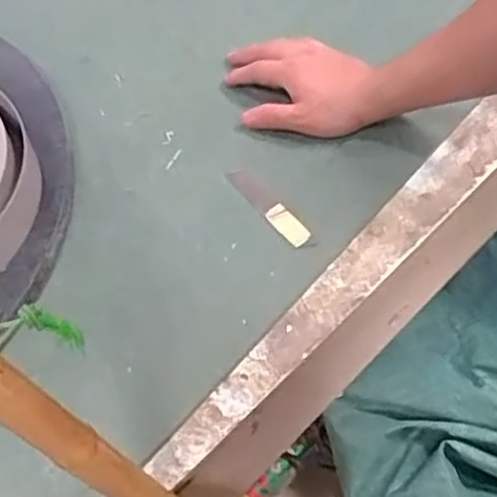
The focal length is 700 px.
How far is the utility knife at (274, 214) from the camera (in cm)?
59.3
